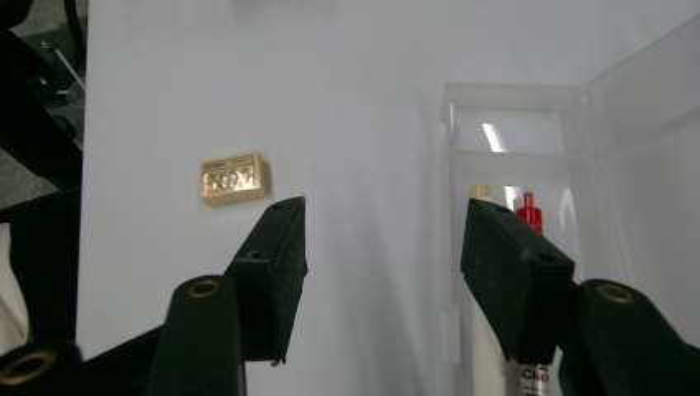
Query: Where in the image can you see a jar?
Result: There isn't a jar in this view.
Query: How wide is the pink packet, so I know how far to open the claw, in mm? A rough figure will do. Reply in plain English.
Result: This photo doesn't show any pink packet.
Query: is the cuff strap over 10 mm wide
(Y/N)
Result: I don't see the cuff strap anywhere in the frame.
